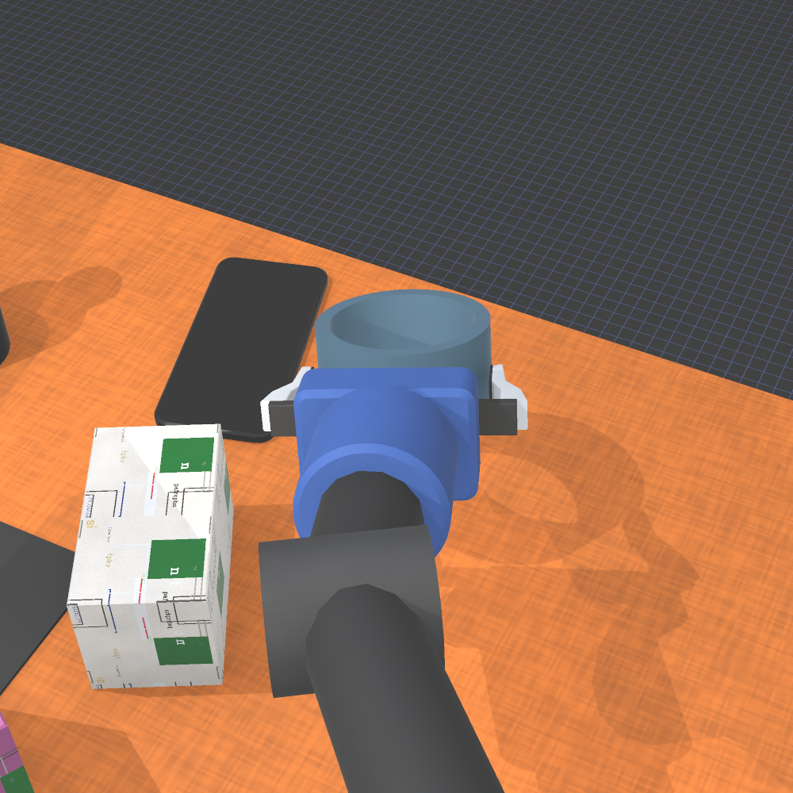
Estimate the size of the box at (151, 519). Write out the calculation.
Actual size ≈ 13.8 cm
Edges: (141, 687), (158, 426)
Size in the image = √((158 - 141)² + (687 - 426)²) = 262 px
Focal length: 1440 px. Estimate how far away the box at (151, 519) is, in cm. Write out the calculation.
Distance = focal length · actual size / size in the image = 1440 · 13.8 / 262 = 75.8 cm
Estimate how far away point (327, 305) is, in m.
0.956
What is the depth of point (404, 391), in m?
0.650
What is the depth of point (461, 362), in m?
0.720
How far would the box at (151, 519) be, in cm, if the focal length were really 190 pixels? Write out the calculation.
Distance = focal length · actual size / size in the image = 190 · 13.8 / 262 = 10.0 cm
